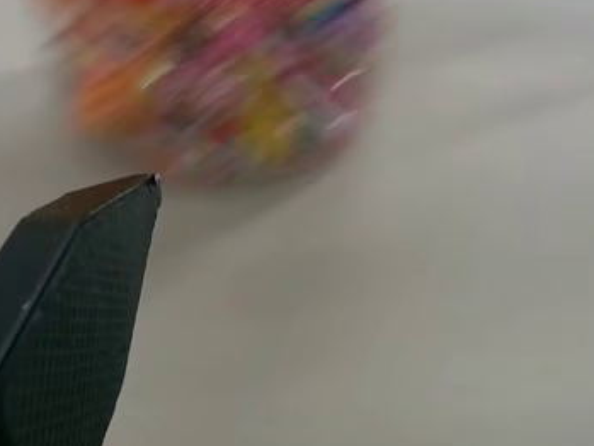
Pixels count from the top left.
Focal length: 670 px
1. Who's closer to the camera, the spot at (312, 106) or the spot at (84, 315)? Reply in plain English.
Of the spot at (312, 106) and the spot at (84, 315), nearest the camera position is the spot at (84, 315).
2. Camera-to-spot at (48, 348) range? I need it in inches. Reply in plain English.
The distance between the lens and the spot at (48, 348) is 2.6 inches.
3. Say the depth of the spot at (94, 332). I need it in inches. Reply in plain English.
The spot at (94, 332) sits 3.1 inches from the camera.
